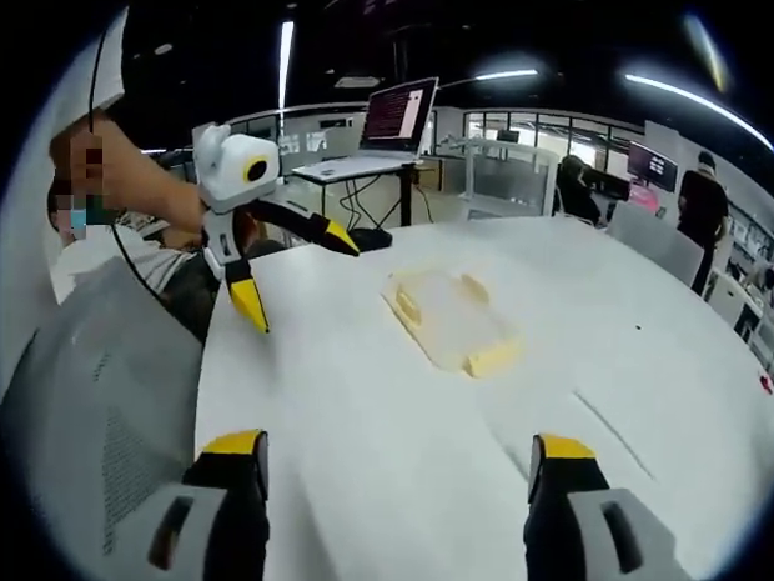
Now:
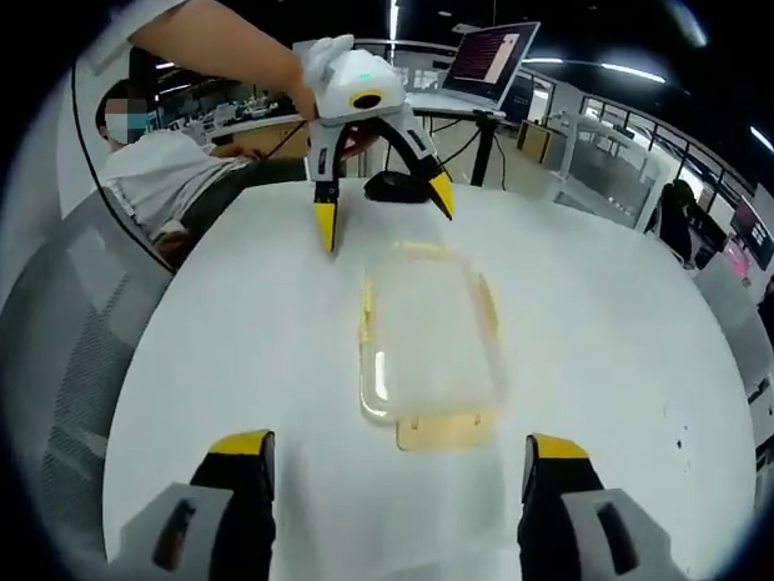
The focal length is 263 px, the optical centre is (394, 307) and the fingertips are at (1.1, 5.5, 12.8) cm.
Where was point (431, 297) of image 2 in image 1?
[436, 297]
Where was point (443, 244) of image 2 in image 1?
[420, 267]
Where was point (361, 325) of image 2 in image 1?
[405, 321]
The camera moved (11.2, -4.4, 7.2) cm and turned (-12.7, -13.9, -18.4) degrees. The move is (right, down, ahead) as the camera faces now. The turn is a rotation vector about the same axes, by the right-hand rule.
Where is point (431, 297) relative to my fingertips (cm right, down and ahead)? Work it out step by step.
Match in image 1: (436, 297)
Lens distortion: small
Without the rotation = (436, 297) rotated by (12.7, 13.9, 18.4) degrees = (518, 261)
Disparity in x = 518 − 431 = 87 px
Pixels from centre = 518 − 394 = 124 px
Depth = (focal length × move right − pixels from centre × move ahead) ÷ disparity = (263 × 11.2 − 124 × 7.2) ÷ 87 = (2945.6 − 892.8) ÷ 87 = 2052.8 ÷ 87 = 23.6 cm
Right of the camera = (x − centre x) × depth ÷ focal length = (431 − 394) × 23.6 ÷ 263 = 3.3 cm
Down from the camera = (y − centre y) × depth ÷ focal length = (297 − 307) × 23.6 ÷ 263 = -0.9 cm
Offset = (right, down, depth) − fingertips = (3.3, -0.9, 23.6) − (1.1, 5.5, 12.8) = (2.2, -6.4, 10.8) cm
Between the fingers? no
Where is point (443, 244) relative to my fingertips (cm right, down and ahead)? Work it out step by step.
Match in image 1: (420, 267)
Lens distortion: small
Without the rotation = (420, 267) rotated by (12.7, 13.9, 18.4) degrees = (513, 223)
Disparity in x = 513 − 443 = 70 px
Pixels from centre = 513 − 394 = 119 px
Depth = (focal length × move right − pixels from centre × move ahead) ÷ disparity = (263 × 11.2 − 119 × 7.2) ÷ 70 = (2945.6 − 856.8) ÷ 70 = 2088.8 ÷ 70 = 29.8 cm
Right of the camera ≈ 5.7 cm
Down from the camera ≈ -7.4 cm
Offset = (right, down, depth) − fingertips = (5.7, -7.4, 29.8) − (1.1, 5.5, 12.8) = (4.6, -12.9, 17.0) cm
Between the fingers? no
